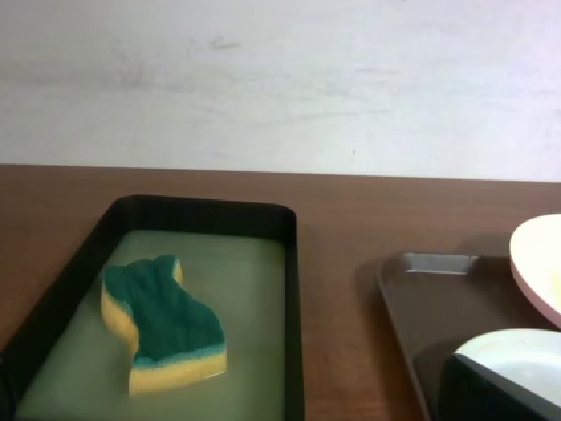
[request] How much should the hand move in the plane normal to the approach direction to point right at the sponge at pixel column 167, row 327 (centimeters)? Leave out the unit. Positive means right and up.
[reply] [-4.3, -12.1]
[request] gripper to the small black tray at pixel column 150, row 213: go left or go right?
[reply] left
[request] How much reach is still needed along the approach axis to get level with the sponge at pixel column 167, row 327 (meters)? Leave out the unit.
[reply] 0.168
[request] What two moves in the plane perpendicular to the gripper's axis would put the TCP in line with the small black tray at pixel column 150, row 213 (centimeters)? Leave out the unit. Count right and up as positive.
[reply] [-8.6, -11.8]
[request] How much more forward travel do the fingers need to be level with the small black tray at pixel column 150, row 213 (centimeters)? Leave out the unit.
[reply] 35.4
